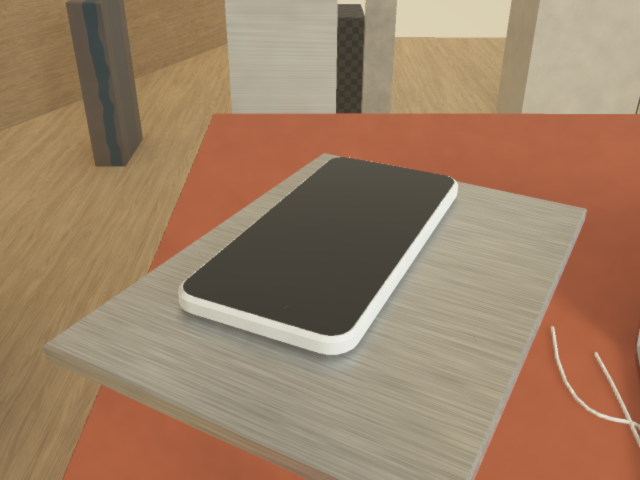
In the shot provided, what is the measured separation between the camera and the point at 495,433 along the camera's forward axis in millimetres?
504

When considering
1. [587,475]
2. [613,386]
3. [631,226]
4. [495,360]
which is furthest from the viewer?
[631,226]

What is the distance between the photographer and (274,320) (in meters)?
0.228

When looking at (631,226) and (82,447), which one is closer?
(82,447)

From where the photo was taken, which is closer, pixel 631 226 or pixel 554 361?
pixel 554 361

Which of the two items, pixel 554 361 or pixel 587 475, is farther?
pixel 554 361

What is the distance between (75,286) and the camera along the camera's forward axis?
6.047ft

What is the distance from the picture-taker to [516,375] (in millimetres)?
220

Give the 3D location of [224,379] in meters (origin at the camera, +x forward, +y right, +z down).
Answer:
(0.214, -0.032, 0.046)

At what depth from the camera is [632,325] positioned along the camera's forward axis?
0.625 meters

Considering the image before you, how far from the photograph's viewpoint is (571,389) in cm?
54.3

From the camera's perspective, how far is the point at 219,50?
14.011 feet

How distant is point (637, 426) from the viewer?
1.666ft

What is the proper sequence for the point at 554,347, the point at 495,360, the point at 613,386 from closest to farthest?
the point at 495,360, the point at 613,386, the point at 554,347

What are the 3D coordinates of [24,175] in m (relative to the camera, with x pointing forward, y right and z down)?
(2.512, -1.147, -0.250)

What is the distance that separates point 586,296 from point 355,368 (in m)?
0.520

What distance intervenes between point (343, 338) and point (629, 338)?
1.581 ft

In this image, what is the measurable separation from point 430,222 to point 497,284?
46 mm

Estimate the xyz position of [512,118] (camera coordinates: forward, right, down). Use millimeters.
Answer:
(1148, 341, -215)

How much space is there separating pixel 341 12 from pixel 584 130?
196.9 centimetres

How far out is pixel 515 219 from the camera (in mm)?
313

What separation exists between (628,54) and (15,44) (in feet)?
8.743

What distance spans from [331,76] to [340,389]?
159.4 cm
